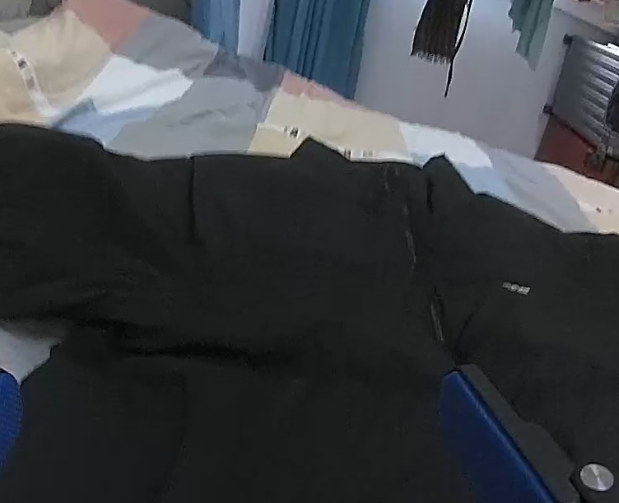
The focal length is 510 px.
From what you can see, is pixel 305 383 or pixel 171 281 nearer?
pixel 305 383

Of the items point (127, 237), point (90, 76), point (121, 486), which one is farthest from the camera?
point (90, 76)

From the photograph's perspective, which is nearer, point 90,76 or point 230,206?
point 230,206

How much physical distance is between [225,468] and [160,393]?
0.200 ft

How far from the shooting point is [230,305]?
1.118ft

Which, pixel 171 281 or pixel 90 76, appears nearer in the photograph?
pixel 171 281

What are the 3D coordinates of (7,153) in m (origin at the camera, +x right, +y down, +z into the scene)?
(-0.229, -0.074, 0.333)

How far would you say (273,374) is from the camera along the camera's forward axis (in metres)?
0.288

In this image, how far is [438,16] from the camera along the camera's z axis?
1.343 metres

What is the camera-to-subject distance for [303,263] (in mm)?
413

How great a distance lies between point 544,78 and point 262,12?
1374 millimetres

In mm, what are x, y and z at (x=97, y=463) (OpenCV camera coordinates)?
(-101, 107, 219)

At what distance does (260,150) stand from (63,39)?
371mm

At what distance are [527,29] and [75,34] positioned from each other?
1529 mm

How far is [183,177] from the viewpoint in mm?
456

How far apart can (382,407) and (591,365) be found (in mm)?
219

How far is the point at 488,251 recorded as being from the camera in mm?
507

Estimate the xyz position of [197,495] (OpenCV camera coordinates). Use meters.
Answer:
(-0.050, 0.119, 0.221)

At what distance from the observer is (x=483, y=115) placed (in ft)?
7.531

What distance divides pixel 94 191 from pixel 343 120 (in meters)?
0.557

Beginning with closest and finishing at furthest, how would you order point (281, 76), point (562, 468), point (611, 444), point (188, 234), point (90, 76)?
point (562, 468) < point (611, 444) < point (188, 234) < point (90, 76) < point (281, 76)

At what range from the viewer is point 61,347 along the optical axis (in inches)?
11.21

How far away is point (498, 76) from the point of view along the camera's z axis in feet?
7.160
